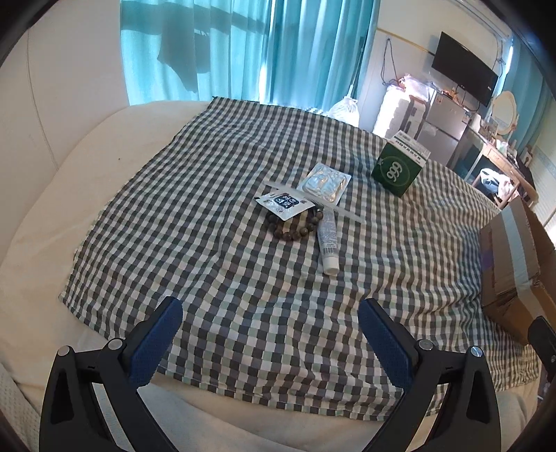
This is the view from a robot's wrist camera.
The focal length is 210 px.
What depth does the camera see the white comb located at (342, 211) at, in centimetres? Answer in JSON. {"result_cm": 31.5}
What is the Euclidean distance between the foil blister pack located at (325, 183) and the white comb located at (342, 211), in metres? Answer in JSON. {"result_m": 0.062}
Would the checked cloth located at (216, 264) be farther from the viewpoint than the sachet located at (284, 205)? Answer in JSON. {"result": false}
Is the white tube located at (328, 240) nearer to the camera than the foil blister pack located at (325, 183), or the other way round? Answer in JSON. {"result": "white tube"}
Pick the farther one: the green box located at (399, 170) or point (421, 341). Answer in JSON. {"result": "green box located at (399, 170)"}
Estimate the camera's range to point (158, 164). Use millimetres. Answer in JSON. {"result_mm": 355}
